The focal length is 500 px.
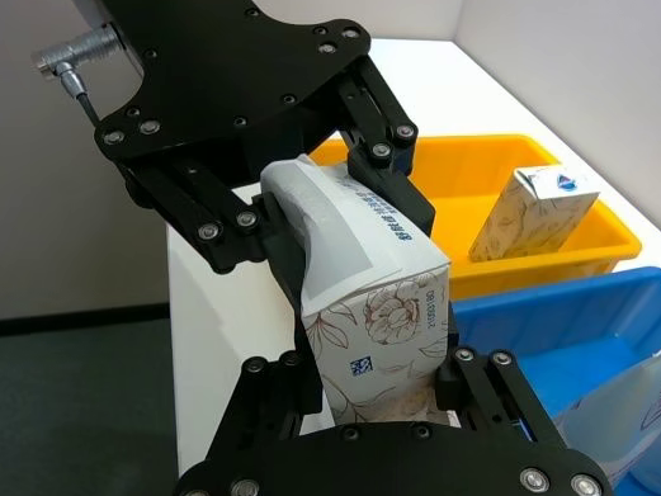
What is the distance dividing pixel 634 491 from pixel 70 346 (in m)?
1.28

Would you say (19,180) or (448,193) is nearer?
(448,193)

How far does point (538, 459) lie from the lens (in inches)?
4.30

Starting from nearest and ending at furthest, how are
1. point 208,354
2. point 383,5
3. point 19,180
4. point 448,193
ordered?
1. point 208,354
2. point 448,193
3. point 383,5
4. point 19,180

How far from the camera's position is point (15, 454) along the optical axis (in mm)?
1054

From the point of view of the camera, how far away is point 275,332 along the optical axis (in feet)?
1.25

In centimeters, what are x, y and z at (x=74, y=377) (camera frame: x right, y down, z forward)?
(-60.5, 30.7, 119.3)

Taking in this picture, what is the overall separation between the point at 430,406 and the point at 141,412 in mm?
1123

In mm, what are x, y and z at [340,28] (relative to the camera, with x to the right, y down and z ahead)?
(4, -79, 182)

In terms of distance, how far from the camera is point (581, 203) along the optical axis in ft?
1.19

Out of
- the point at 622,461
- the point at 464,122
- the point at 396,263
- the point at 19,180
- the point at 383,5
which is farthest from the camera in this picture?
the point at 19,180

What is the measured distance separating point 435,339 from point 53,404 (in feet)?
4.07

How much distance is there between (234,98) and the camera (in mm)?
161

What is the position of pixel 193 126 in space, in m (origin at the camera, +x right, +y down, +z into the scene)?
(-0.041, -0.037, 0.155)

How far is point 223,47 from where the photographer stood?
6.88 inches

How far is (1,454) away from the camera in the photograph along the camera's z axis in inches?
41.47

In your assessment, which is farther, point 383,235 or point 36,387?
point 36,387

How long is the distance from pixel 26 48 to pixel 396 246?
94.0 cm

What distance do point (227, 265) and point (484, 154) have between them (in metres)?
0.40

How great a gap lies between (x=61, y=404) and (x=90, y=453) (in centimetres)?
15.6

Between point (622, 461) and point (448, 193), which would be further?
point (448, 193)

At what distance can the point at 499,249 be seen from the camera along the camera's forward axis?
16.12 inches

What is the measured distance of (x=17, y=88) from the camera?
0.89 meters
